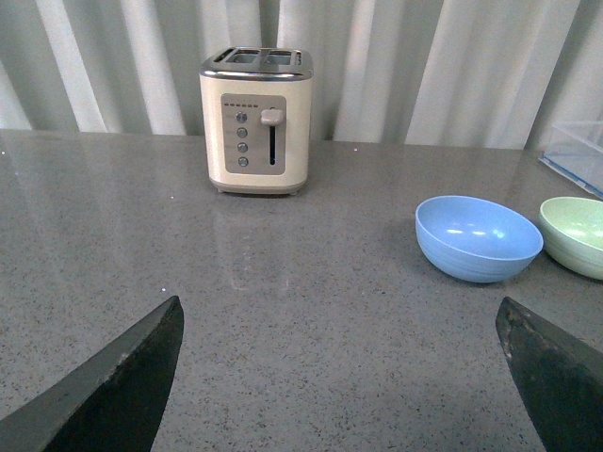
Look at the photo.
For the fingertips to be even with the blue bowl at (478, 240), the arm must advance 31.2 centimetres.
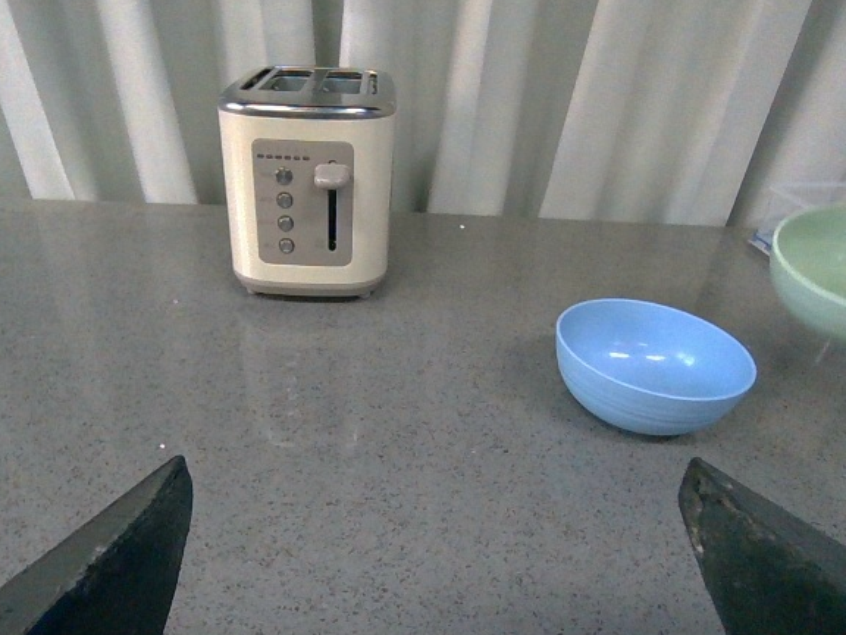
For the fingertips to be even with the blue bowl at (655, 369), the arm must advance 31.0 centimetres.
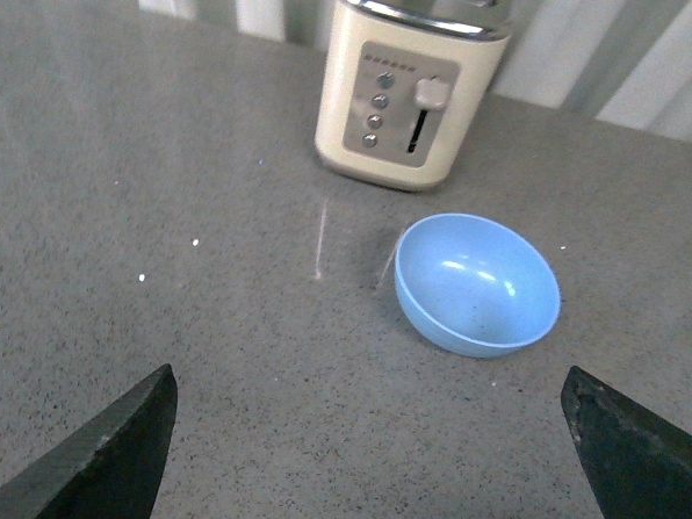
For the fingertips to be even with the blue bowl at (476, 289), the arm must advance 28.3 centimetres.
